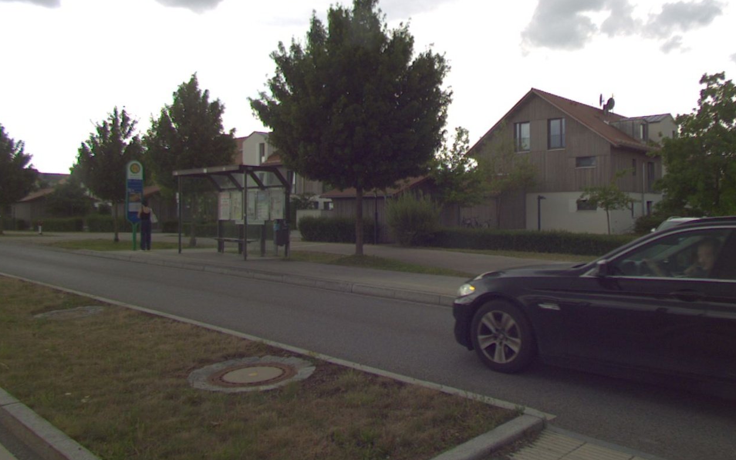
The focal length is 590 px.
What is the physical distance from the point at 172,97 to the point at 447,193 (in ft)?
39.5

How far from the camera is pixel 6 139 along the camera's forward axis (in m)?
43.1

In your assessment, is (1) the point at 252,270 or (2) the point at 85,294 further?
(1) the point at 252,270

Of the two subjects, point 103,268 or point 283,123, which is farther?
point 103,268

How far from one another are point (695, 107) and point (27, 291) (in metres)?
17.5

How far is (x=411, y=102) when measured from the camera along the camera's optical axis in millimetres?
15252

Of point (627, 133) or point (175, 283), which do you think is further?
point (627, 133)

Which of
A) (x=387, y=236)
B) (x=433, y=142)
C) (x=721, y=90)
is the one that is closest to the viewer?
(x=433, y=142)

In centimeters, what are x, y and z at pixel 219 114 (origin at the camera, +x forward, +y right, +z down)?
(2400, -598, -458)

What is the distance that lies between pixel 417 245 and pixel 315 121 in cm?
951

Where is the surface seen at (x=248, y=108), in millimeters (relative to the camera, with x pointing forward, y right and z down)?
(14553, -2935, -2912)

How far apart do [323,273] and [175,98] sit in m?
13.8

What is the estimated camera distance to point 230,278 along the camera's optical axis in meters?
13.4

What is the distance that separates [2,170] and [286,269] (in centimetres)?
3672

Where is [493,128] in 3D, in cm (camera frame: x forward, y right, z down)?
(4242, 926, -730)

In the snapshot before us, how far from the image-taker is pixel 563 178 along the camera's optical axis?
39451mm

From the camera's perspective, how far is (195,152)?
76.4 ft

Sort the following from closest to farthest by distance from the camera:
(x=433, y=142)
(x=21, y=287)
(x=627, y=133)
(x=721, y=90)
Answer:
(x=21, y=287), (x=433, y=142), (x=721, y=90), (x=627, y=133)

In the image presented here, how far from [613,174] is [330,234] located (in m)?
21.1

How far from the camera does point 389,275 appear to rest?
12892mm

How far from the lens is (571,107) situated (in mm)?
41686

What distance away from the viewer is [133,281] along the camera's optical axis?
12.6m

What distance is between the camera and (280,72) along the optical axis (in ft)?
48.4
